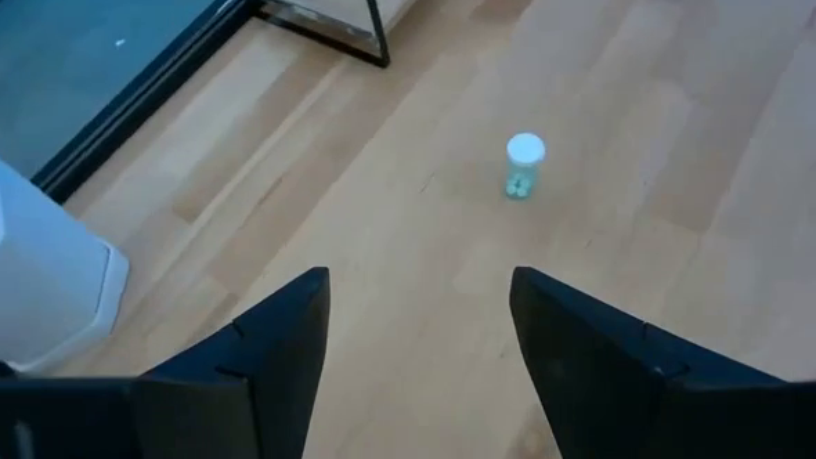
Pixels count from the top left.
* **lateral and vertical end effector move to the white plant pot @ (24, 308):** 26 cm left / 12 cm down
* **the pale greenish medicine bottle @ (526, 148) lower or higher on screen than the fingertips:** higher
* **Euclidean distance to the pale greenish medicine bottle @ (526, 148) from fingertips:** 25 cm
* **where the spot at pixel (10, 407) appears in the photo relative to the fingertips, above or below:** below
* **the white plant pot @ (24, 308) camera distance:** 32 cm
